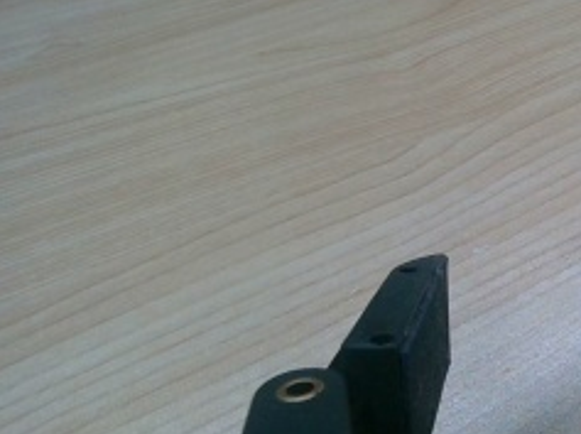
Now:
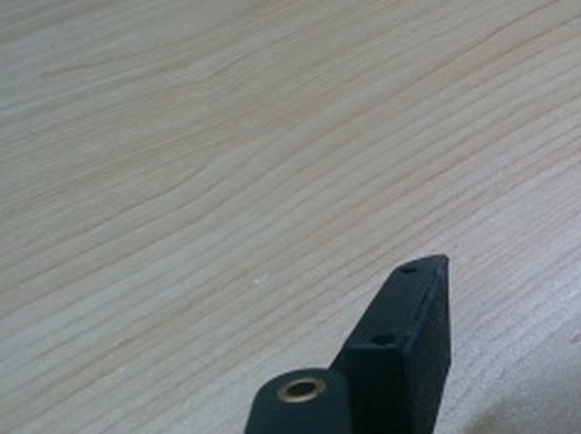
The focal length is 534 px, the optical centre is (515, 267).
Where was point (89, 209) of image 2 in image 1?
[315, 172]
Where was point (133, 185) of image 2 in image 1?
[352, 155]
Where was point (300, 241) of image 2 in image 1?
[512, 220]
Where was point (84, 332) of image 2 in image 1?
[324, 277]
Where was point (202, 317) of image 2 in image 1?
hidden
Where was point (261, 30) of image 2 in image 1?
[450, 31]
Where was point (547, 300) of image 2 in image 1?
out of view
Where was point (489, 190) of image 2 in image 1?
out of view
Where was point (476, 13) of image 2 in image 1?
out of view
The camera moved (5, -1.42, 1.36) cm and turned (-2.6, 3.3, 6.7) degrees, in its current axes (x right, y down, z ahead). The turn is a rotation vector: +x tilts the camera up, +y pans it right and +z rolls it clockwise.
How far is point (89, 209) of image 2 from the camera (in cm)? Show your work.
Match in image 1: (315, 172)
Lens distortion: small
Without the rotation = (315, 172) rotated by (2.6, -3.3, -6.7) degrees = (266, 171)
Disparity in x = 266 - 89 = 177 px
Pixels from centre = 266 - 515 = -249 px
Depth = (focal length * move right - pixels from centre * move ahead) / disparity = (534 * 5 - (-249) * 1.36) / 177 = (2670 - (-338.64)) / 177 = 3008.64 / 177 = 17.0 cm
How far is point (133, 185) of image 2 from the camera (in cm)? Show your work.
Match in image 1: (352, 155)
Lens distortion: small
Without the rotation = (352, 155) rotated by (2.6, -3.3, -6.7) degrees = (302, 149)
Disparity in x = 302 - 133 = 169 px
Pixels from centre = 302 - 515 = -213 px
Depth = (focal length * move right - pixels from centre * move ahead) / disparity = (534 * 5 - (-213) * 1.36) / 169 = (2670 - (-289.68)) / 169 = 2959.68 / 169 = 17.5 cm
